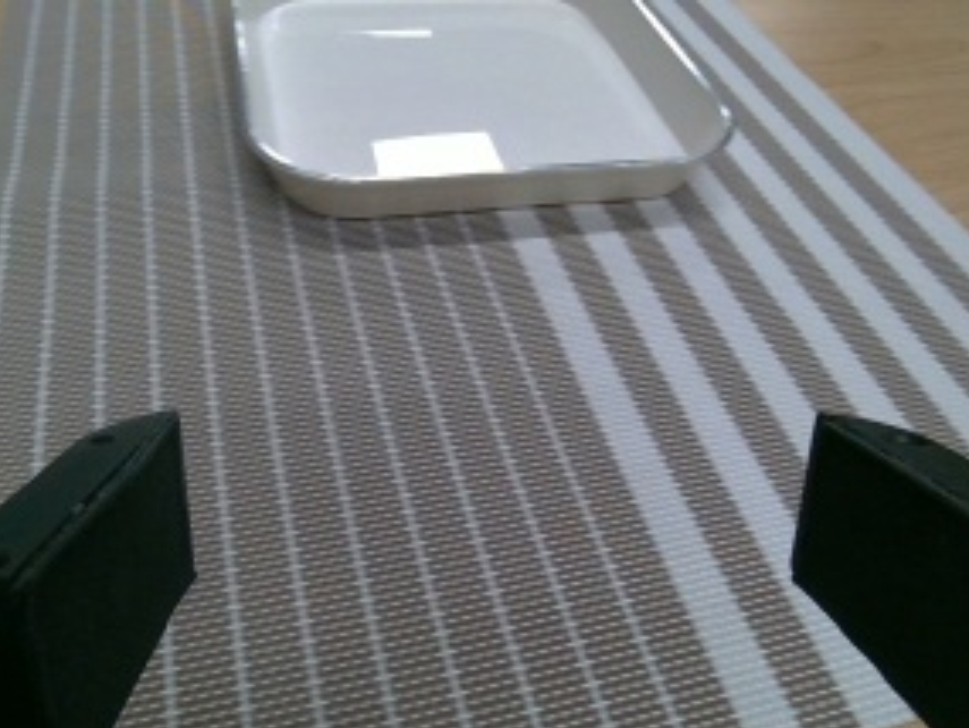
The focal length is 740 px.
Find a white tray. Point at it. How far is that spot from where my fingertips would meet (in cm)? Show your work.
Where the fingertips would meet: at (491, 457), depth ≈ 11.4 cm
White tray: at (474, 90), depth ≈ 26.5 cm
Ahead = object depth - fingertip depth = 26.5 - 11.4 = 15.1 cm
Right of the fingertips ≈ 0.7 cm
Down from the fingertips ≈ -12.2 cm
Total distance = √(ahead² + right² + down²) = √(15.1² + 0.7² + (-12.2)²) = 19.4 cm
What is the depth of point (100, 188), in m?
0.217
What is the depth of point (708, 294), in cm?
20.9
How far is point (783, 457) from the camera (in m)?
0.176
